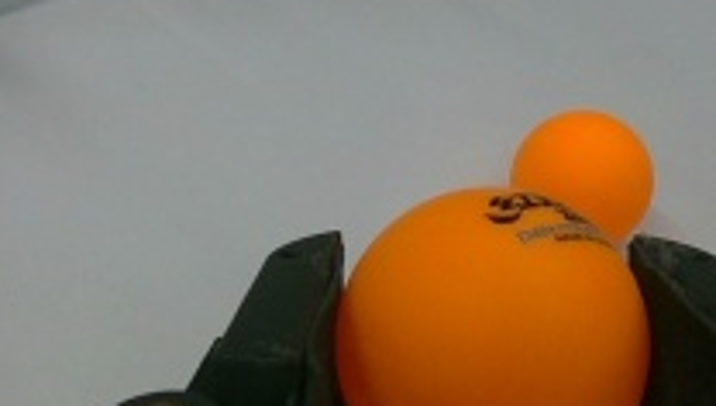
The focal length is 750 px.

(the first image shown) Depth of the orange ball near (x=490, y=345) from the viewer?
Measured from the camera, the orange ball near (x=490, y=345) is 3.0 inches away.
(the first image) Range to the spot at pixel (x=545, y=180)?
The distance from the camera to the spot at pixel (x=545, y=180) is 7.8 inches.
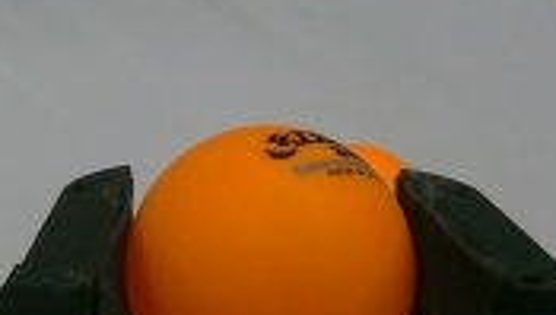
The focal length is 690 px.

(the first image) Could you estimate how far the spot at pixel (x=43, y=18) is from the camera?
The range from the camera to the spot at pixel (x=43, y=18) is 11.5 inches.
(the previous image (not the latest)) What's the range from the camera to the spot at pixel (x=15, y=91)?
The spot at pixel (x=15, y=91) appears at a camera distance of 10.3 inches.
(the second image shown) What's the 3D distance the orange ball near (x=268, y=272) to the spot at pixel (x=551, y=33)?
The direct distance between the orange ball near (x=268, y=272) and the spot at pixel (x=551, y=33) works out to 11.6 inches.
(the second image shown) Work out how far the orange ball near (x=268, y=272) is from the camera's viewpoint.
The orange ball near (x=268, y=272) has a depth from the camera of 3.0 inches.
